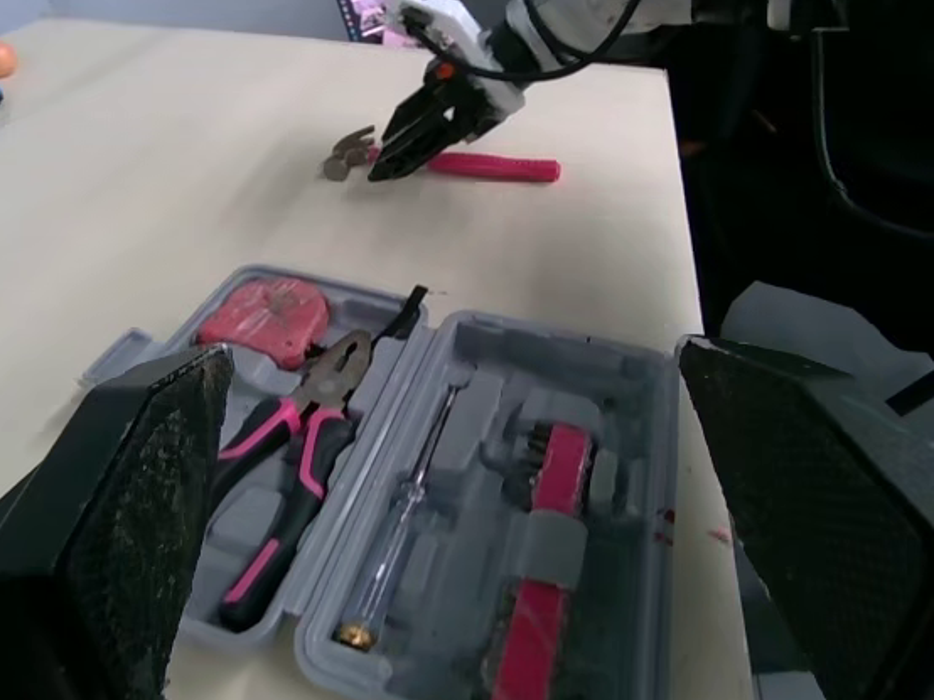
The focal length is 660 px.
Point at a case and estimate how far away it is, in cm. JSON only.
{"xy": [523, 373], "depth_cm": 31.5}
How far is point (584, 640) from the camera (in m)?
0.218
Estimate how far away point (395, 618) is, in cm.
22.6
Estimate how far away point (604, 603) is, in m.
0.229
